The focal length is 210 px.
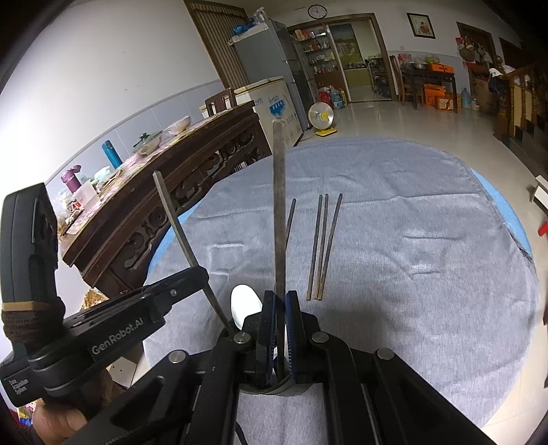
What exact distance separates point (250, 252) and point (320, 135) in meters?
2.731

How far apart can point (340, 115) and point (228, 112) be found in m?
3.168

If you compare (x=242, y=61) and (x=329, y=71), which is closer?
(x=242, y=61)

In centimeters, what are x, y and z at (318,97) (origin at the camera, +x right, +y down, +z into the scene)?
(79.1, -274.1, 328.2)

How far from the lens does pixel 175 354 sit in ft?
0.210

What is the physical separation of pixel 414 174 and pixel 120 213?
0.793 metres

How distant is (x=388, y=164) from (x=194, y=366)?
1.918ft

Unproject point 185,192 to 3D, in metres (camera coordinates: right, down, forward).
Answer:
(-0.329, -0.177, 0.699)

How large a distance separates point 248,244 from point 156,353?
291mm

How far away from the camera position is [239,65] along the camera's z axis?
220.0cm

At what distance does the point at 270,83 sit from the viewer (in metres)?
1.896

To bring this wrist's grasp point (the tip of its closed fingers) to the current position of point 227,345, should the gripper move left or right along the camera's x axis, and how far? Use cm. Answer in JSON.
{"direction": "left", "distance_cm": 2.0}

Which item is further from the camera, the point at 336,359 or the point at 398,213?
the point at 398,213

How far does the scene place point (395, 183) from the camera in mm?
414

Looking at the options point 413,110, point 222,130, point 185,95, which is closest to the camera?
point 222,130

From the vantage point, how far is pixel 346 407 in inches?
1.70

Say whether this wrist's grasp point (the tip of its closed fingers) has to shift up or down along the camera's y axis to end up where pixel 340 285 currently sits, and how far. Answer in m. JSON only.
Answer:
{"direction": "down", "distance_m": 0.029}

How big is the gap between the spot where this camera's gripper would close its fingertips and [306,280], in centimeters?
19.9

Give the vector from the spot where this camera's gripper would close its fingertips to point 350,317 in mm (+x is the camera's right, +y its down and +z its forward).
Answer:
(98, 65, 127)

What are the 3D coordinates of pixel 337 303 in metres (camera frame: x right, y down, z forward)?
(0.085, 0.088, 0.277)

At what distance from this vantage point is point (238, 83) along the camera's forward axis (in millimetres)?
2262

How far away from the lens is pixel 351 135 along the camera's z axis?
2.368 metres

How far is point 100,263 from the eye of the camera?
412mm

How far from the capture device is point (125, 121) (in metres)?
1.150

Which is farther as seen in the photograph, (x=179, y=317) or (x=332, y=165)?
(x=332, y=165)

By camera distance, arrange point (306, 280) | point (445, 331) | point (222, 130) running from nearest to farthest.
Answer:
1. point (445, 331)
2. point (306, 280)
3. point (222, 130)

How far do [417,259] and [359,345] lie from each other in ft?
0.529
